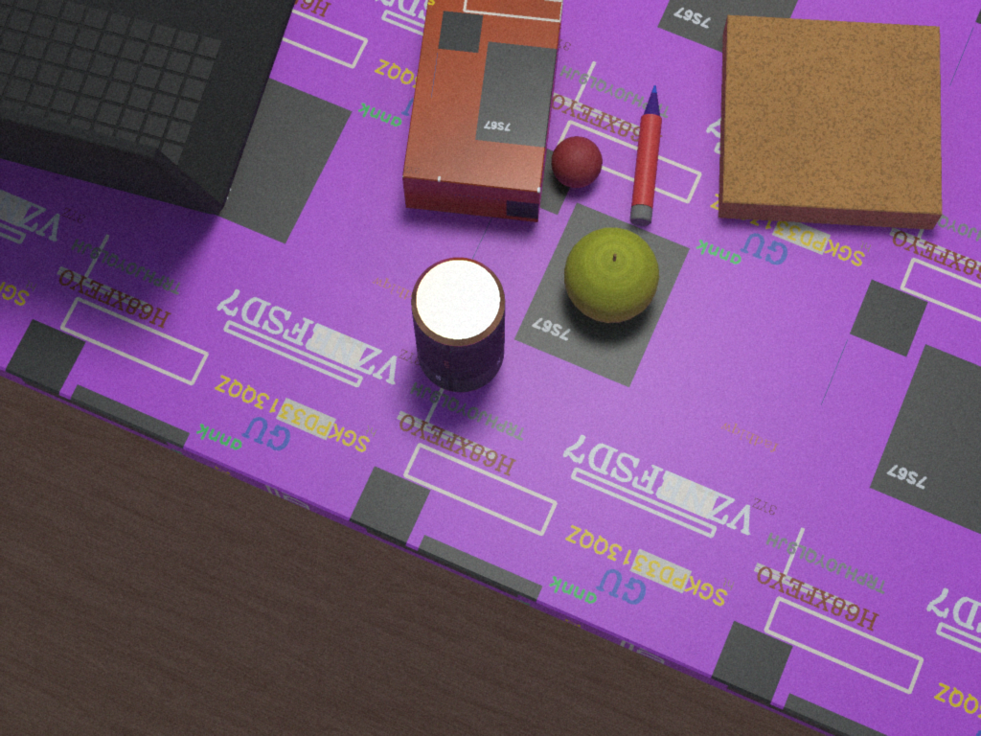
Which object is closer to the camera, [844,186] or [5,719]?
[844,186]

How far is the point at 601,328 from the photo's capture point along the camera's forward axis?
1.431 m

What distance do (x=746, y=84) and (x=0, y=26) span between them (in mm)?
593

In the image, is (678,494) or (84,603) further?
(84,603)

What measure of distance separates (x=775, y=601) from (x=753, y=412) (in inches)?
5.65

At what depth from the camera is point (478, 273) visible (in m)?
1.314

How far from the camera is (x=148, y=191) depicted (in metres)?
1.424

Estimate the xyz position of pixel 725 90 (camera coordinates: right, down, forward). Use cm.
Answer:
(18.3, -21.5, 145.4)

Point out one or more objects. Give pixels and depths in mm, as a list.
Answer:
- marker [647, 163]: 1453 mm
- box [831, 123]: 1445 mm

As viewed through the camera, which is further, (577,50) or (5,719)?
(5,719)

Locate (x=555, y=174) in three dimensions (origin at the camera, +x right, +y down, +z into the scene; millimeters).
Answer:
(50, -149, 1447)

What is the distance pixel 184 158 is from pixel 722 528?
503 mm

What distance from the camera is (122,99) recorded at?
1.474m

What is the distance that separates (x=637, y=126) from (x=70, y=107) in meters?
0.446

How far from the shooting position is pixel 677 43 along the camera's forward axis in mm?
1502

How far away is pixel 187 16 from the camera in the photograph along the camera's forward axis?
58.90 inches

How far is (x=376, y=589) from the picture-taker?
7.635 ft

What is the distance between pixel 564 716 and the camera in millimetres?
2281
